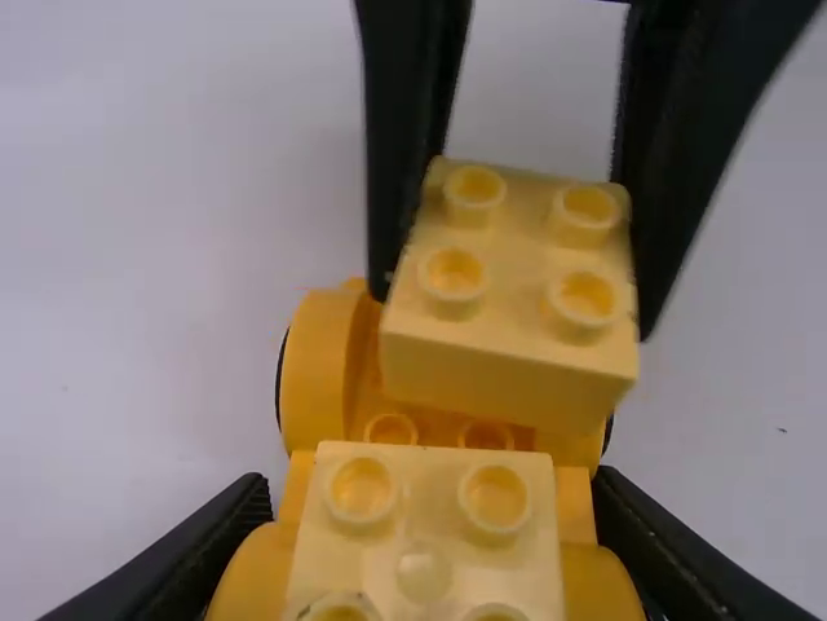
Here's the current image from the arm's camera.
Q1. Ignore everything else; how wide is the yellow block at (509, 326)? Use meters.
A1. 0.032 meters

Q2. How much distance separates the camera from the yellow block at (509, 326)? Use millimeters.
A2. 65 millimeters

